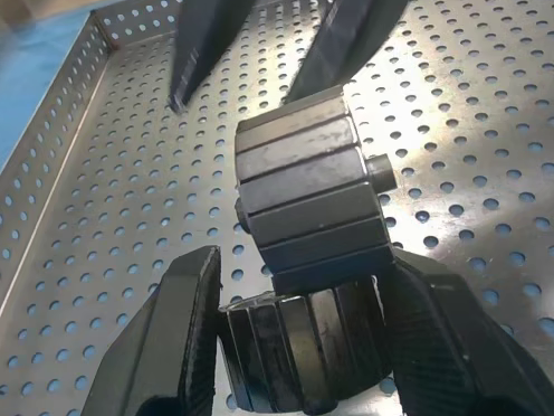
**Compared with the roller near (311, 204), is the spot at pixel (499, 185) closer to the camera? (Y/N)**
N

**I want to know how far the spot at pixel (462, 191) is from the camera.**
0.203 m

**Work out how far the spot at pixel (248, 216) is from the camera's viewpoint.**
0.091 m

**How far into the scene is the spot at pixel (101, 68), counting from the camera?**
0.379 m

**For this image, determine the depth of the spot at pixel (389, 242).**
0.089 m

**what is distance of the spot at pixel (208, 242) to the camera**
0.219 m

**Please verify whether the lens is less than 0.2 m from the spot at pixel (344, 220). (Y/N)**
Y

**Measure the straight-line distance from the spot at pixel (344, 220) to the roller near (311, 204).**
0.007 m

